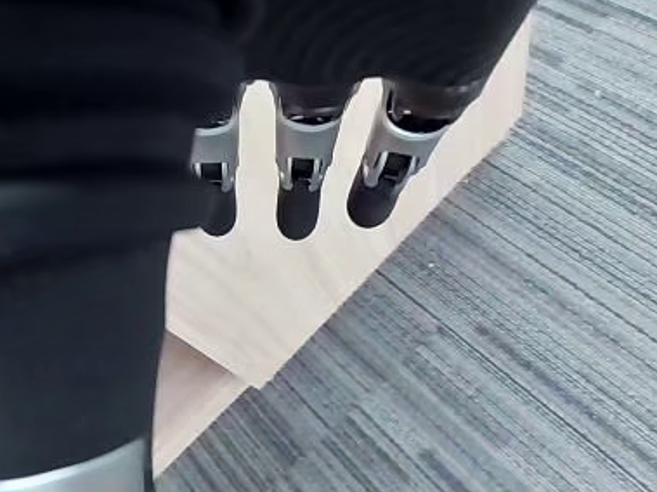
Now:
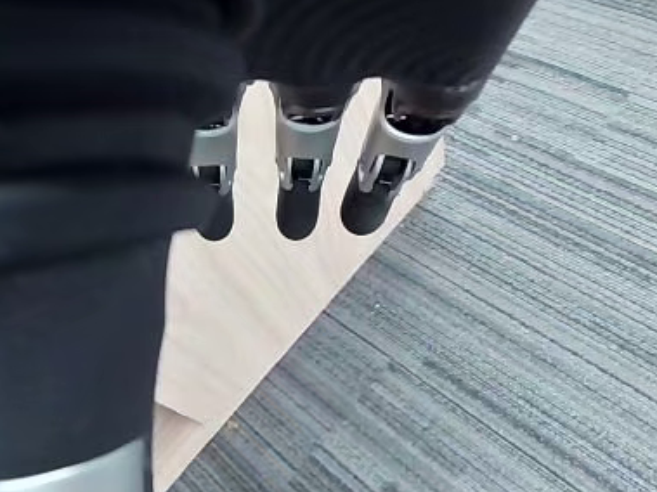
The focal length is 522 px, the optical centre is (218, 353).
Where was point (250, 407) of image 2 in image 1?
[288, 362]
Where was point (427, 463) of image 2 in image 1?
[469, 432]
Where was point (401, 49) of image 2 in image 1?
on the gripper
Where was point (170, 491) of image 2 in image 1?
[198, 440]
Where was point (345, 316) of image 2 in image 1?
[396, 274]
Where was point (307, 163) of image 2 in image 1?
on the gripper
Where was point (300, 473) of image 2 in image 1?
[335, 432]
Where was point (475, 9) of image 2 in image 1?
on the gripper
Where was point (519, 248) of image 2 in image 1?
[591, 214]
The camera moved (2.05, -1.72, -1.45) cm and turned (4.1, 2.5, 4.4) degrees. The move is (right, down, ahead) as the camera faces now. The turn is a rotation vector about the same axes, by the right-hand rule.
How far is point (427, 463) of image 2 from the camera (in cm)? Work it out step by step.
Match in image 1: (469, 432)
Lens distortion: small
With the camera's turn undone = (469, 432) rotated by (-4.1, -2.5, -4.4) degrees = (451, 450)
Shift in x = 451 − 427 = 24 px
Pixels from centre = 451 − 218 = 233 px
Depth = (focal length × move right − pixels from centre × move ahead) / shift = (522 × 2.05 − 233 × (-1.45)) / 24 = (1070.1 − (-337.85)) / 24 = 1407.95 / 24 = 58.7 cm
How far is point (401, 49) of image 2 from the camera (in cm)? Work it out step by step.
Match in image 1: it moves with the camera, so can't triangulate
Depth ≈ 7.6 cm
